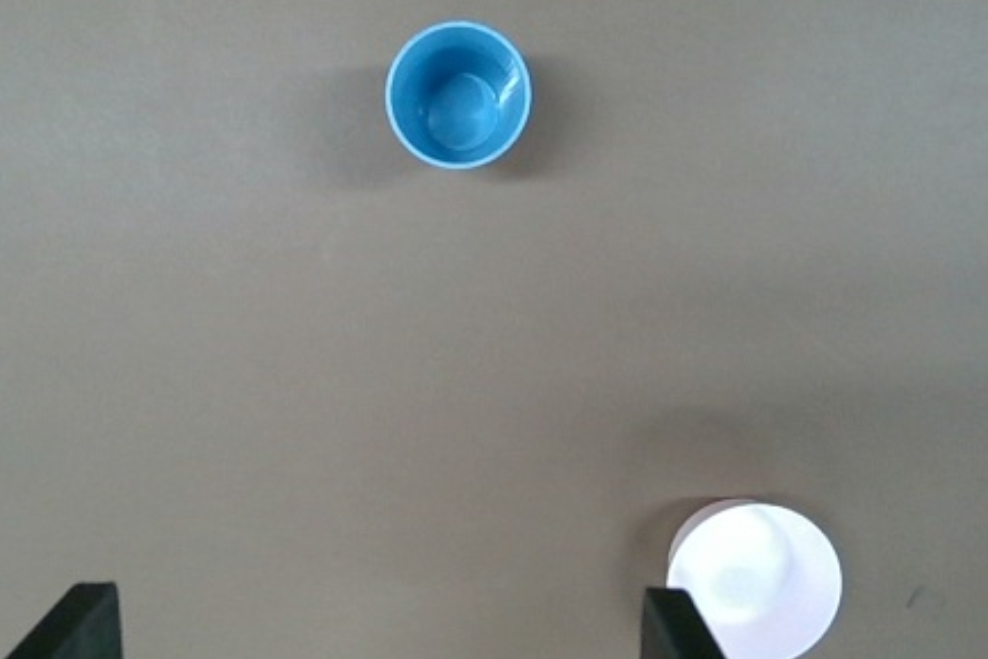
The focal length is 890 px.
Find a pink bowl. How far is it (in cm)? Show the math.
Pixel: (754, 582)
Opposite edges: (705, 508), (813, 644)
Apparent size = √((813 − 705)² + (644 − 508)²) = 174 px
Physical size ≈ 12.3 cm
Distance from the camera = focal length × physical size / apparent size = 890 × 12.3 / 174 = 62.9 cm
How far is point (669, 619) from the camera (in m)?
0.13
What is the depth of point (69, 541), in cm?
66.0
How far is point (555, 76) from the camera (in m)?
0.60
